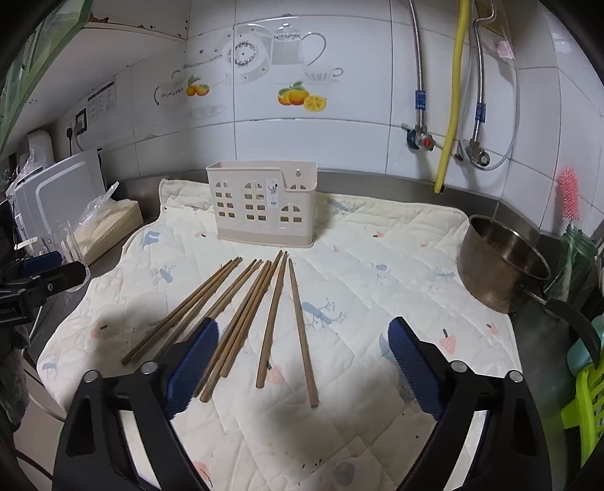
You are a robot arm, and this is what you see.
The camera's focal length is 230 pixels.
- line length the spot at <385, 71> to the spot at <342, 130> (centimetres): 16.5
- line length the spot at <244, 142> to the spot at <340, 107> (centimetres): 22.0
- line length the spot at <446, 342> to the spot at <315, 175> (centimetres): 33.0
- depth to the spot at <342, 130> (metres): 0.418
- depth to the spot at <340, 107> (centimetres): 39.2
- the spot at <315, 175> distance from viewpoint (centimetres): 38.5
